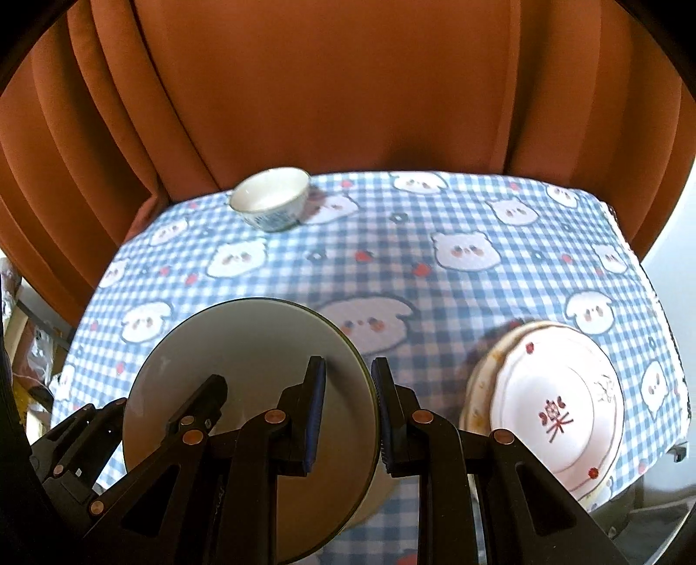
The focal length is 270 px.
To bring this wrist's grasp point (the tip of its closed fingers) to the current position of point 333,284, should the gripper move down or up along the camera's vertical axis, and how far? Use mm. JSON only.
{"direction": "up", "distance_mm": 54}

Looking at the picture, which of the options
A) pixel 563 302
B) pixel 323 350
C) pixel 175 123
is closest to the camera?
pixel 323 350

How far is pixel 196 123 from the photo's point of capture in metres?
0.367

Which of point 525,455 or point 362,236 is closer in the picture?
point 525,455

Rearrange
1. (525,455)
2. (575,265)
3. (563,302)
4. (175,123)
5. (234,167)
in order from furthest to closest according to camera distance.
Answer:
(234,167) → (175,123) → (575,265) → (563,302) → (525,455)

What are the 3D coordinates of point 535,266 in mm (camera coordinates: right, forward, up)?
(282, 326, 48)

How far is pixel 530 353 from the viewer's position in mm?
207

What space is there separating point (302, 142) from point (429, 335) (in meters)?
0.403

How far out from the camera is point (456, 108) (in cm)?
34.7

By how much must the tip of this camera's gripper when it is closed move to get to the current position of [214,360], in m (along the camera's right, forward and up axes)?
(-0.076, 0.008, 0.001)

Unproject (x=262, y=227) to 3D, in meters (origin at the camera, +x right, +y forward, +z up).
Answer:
(-0.123, 0.370, 0.104)

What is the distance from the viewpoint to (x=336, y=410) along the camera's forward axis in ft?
0.374

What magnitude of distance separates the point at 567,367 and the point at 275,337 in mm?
286

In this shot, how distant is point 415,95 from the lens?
342 millimetres

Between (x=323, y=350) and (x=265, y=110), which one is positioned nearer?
(x=323, y=350)

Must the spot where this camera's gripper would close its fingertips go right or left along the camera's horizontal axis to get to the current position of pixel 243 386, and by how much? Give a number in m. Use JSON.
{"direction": "left", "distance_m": 0.059}

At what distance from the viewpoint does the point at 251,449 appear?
6.1 cm

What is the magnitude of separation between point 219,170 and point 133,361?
16.02 inches

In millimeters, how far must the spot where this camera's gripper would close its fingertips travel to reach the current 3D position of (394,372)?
149

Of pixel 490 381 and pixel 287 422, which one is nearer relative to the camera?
pixel 287 422

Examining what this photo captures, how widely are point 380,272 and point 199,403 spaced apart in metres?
0.274

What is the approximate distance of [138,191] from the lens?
489 mm

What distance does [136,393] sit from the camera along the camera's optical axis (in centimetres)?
10.5

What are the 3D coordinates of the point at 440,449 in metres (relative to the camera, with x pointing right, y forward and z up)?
(0.026, 0.062, -0.041)

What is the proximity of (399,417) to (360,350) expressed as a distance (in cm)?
20.5

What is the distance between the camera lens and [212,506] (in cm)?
5.0

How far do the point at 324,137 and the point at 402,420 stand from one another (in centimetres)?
48.6
